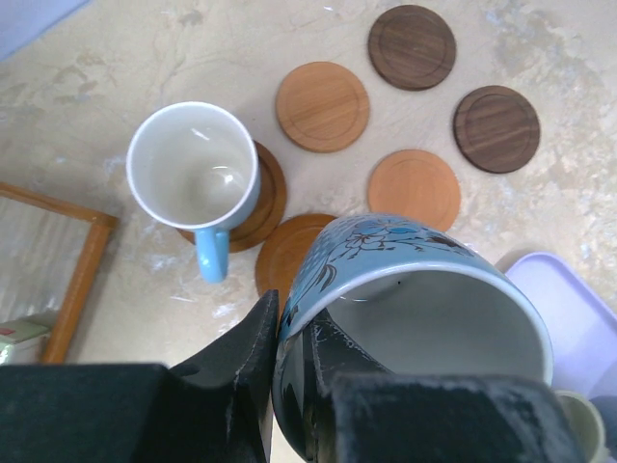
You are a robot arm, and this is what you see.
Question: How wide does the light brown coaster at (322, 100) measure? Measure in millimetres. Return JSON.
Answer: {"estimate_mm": 89}

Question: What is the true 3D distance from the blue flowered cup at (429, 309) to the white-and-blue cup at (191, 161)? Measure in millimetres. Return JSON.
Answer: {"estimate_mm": 225}

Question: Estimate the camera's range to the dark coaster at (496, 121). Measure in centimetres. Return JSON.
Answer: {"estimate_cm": 37.1}

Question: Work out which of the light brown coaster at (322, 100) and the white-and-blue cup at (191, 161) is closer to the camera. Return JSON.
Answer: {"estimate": "white-and-blue cup"}

